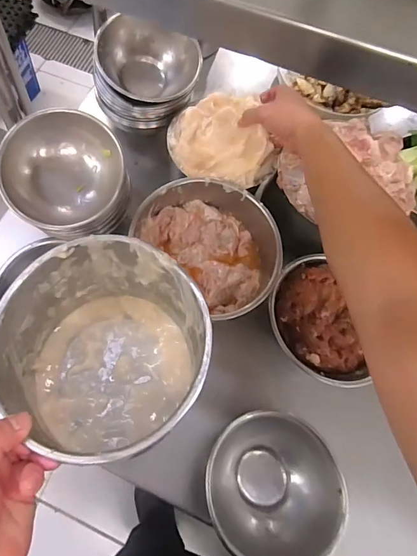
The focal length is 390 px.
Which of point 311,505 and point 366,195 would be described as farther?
point 311,505

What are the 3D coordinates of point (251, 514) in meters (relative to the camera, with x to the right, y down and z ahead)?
(0.045, 0.270, 0.538)

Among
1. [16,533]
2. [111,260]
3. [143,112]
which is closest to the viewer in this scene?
[16,533]

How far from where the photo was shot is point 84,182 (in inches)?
20.65

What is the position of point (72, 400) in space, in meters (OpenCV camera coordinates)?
(-0.138, 0.118, 0.406)

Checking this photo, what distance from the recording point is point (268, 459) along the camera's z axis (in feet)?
1.90

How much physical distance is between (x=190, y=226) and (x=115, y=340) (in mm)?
231

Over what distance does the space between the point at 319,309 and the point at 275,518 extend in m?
0.25

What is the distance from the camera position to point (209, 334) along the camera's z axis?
32.8 centimetres

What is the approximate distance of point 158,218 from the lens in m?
0.58

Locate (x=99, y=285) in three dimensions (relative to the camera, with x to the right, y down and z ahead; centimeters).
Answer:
(-11.9, 0.5, 42.0)

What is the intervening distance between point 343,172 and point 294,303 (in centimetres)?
21.7

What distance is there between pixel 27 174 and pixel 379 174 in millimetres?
492

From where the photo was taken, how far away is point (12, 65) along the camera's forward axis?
112.4 cm

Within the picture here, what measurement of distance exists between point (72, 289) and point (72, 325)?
53 mm

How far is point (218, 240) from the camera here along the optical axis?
0.60m

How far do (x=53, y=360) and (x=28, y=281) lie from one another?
111 millimetres

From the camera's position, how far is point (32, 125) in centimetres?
45.5

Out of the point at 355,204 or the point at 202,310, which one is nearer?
the point at 202,310

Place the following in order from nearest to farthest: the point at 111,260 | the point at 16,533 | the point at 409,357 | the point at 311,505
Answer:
the point at 16,533
the point at 409,357
the point at 111,260
the point at 311,505

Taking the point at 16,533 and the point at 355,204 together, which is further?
the point at 355,204

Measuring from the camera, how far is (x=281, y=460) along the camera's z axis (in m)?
0.58

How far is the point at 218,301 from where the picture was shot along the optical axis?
0.58m
